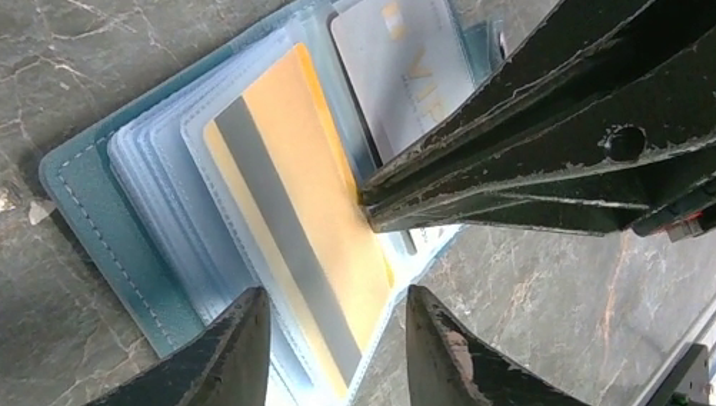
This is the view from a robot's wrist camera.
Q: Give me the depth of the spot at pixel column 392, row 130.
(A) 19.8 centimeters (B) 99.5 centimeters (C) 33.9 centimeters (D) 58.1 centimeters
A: (A) 19.8 centimeters
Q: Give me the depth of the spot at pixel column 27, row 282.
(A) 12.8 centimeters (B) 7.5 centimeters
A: (A) 12.8 centimeters
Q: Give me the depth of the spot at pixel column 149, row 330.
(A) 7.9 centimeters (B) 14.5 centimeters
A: (B) 14.5 centimeters
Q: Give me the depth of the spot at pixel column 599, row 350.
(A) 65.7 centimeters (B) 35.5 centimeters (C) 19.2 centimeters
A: (B) 35.5 centimeters
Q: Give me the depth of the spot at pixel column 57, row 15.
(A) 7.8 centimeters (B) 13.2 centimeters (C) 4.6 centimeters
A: (B) 13.2 centimeters
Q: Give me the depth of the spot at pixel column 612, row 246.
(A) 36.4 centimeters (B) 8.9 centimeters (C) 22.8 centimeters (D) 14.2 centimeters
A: (A) 36.4 centimeters
